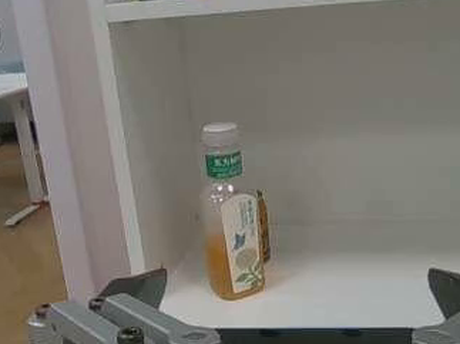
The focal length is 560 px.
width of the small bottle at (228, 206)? Around 0.062 m across.
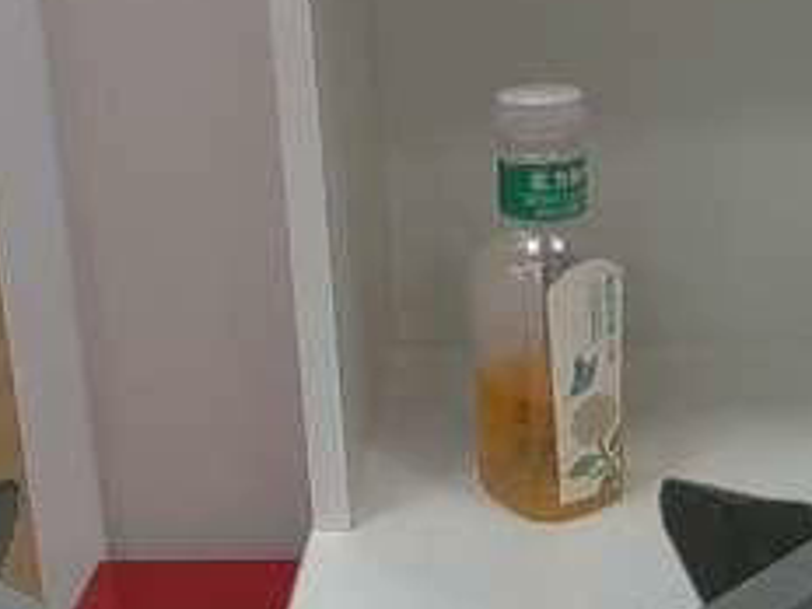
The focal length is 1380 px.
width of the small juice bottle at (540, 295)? Around 0.066 m across.
